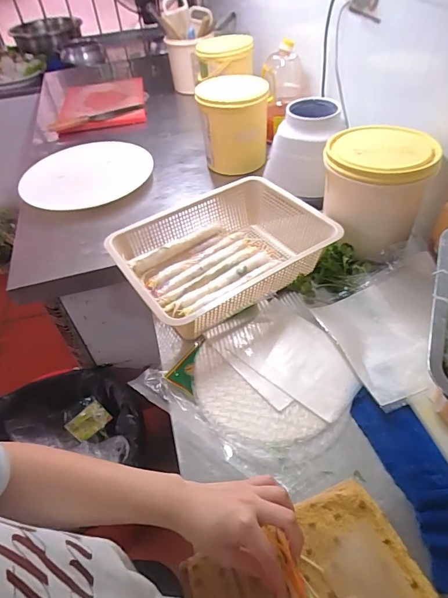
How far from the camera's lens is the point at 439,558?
15.52 inches

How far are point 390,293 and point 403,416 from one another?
212 mm

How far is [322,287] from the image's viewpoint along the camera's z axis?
668 millimetres

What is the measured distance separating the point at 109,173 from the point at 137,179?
84 mm

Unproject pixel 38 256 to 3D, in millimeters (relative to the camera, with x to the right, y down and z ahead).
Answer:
(-385, -89, 807)

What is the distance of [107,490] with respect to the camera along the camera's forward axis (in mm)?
383

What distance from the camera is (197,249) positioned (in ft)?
2.387

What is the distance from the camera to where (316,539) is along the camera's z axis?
0.416m

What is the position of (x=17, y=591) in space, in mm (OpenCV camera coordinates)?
(-115, 163, 215)

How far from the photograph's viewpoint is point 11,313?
1787 millimetres

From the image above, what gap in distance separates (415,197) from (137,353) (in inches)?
30.30

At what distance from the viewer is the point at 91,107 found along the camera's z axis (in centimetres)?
131.7

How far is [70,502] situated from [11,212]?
1.828 m

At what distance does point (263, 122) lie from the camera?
2.988ft

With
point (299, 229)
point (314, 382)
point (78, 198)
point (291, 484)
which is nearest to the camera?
point (291, 484)

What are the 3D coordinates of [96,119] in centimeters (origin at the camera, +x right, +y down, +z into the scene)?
(-38.6, -54.1, 117.0)

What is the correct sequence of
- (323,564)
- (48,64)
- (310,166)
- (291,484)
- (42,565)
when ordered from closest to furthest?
1. (42,565)
2. (323,564)
3. (291,484)
4. (310,166)
5. (48,64)

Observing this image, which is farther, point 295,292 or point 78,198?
point 78,198

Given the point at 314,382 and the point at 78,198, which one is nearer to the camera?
the point at 314,382

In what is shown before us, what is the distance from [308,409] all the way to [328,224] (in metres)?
0.314

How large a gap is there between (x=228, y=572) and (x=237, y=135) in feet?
2.836

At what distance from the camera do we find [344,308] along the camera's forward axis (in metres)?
0.632

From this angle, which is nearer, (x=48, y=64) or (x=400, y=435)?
(x=400, y=435)
